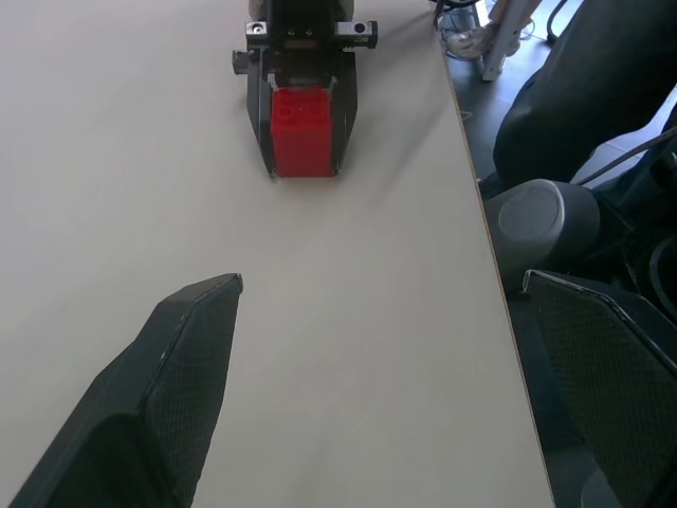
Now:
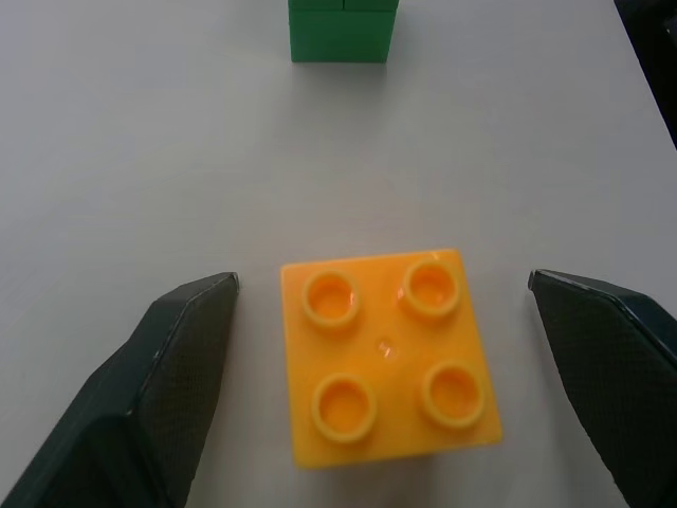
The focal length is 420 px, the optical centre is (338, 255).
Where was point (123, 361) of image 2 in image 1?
on the gripper
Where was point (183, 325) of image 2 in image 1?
on the gripper
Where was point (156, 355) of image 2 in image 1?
on the gripper
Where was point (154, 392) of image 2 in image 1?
on the gripper
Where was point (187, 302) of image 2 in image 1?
on the gripper
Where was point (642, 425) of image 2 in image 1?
on the gripper
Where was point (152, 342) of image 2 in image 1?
on the gripper
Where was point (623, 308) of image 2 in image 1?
on the gripper
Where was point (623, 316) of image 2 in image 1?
on the gripper
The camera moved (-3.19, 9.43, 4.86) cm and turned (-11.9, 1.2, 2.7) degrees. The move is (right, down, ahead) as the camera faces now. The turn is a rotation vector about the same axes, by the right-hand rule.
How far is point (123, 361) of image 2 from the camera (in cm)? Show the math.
Match in image 1: it moves with the camera, so can't triangulate
Depth ≈ 6.3 cm
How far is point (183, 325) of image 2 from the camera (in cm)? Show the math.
Match in image 1: it moves with the camera, so can't triangulate
Depth ≈ 7.1 cm
